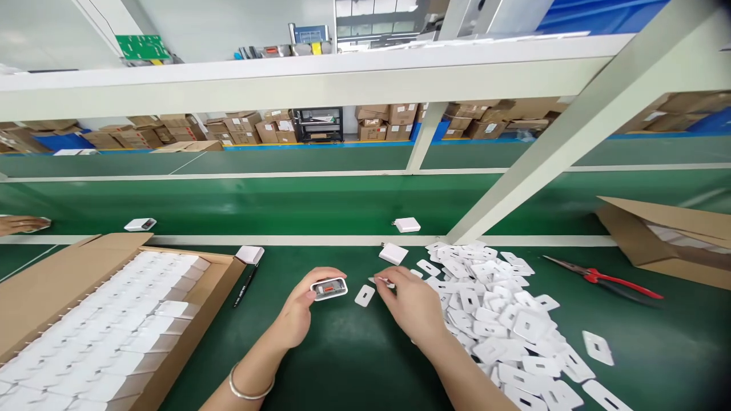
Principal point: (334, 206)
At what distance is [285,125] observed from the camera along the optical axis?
2892mm

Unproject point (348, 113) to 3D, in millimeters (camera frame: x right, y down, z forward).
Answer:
(222, -1895, 2784)

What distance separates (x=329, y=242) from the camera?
499 millimetres

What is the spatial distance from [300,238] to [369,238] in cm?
19.6

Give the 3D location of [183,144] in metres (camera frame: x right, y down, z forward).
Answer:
(-1.177, -0.643, 1.413)

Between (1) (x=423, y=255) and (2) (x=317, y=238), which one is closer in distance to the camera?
(1) (x=423, y=255)

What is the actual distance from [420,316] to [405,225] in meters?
0.297

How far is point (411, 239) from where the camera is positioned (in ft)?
1.605

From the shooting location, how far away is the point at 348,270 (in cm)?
43.0

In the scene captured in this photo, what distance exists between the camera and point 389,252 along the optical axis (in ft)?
1.419

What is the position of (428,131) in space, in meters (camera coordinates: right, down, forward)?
(0.321, -0.337, 0.616)

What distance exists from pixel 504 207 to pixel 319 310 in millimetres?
441

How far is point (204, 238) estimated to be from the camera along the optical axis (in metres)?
0.545

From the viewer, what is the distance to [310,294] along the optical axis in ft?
0.837

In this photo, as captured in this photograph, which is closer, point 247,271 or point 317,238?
point 247,271

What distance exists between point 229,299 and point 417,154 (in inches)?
32.44

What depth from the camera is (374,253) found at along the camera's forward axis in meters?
0.462

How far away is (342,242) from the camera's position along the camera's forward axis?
1.623 ft

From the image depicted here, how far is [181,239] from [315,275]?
509 mm

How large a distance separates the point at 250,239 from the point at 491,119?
399.9 cm
